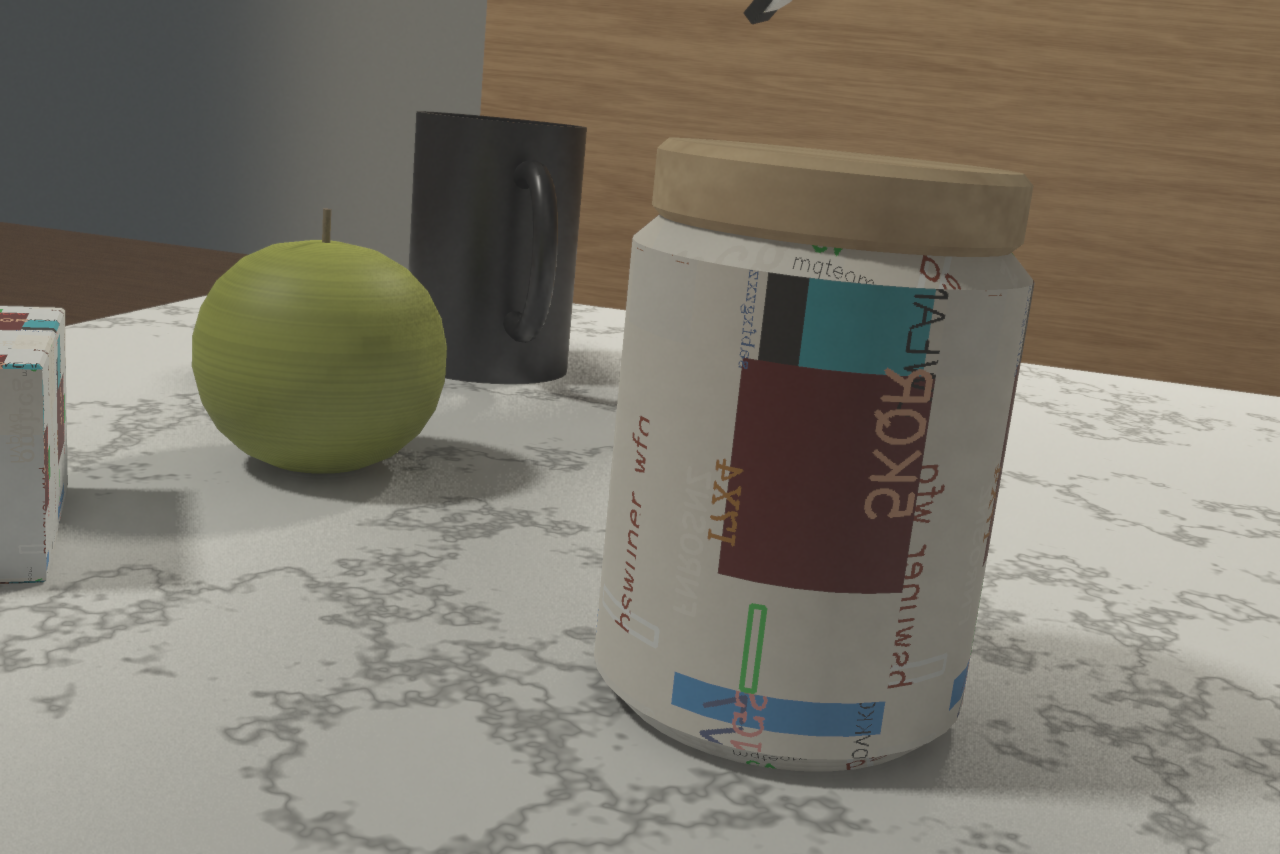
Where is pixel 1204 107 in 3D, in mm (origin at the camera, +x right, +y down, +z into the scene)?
(418, -236, 942)

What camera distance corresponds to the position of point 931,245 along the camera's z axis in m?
0.22

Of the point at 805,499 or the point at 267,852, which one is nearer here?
the point at 267,852

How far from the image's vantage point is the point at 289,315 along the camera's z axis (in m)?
0.36

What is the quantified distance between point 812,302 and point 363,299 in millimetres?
188

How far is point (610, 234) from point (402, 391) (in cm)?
70.8

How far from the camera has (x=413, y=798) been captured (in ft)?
0.74

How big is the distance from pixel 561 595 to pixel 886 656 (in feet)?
0.35

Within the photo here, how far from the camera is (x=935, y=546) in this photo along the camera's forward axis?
236 mm

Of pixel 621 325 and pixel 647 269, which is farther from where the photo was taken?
pixel 621 325

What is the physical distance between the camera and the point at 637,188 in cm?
105.5

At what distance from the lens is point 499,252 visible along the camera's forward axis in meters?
0.53

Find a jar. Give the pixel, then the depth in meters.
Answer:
(809, 448), 0.225 meters

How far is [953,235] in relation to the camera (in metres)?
0.22

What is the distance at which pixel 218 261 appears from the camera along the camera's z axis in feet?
17.33

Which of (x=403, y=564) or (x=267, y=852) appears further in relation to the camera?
(x=403, y=564)

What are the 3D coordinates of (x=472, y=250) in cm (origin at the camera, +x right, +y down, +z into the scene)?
(-7.0, -7.4, 53.1)

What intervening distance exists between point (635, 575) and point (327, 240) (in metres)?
0.19
